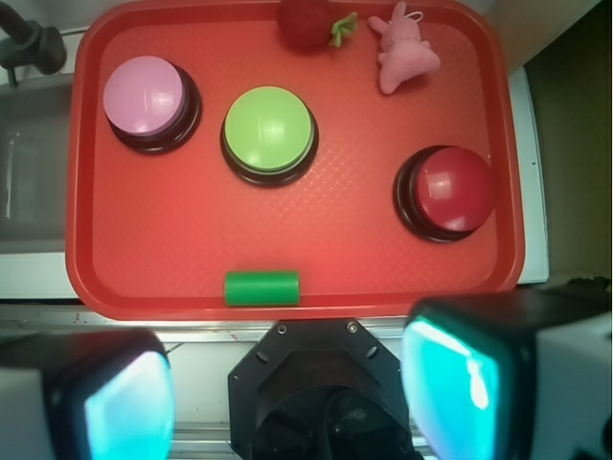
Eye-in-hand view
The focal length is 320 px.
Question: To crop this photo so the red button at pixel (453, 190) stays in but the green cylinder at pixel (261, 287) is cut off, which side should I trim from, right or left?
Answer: left

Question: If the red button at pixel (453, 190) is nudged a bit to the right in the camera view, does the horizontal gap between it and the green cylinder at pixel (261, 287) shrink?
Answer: no

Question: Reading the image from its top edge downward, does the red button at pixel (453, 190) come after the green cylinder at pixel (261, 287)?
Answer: no

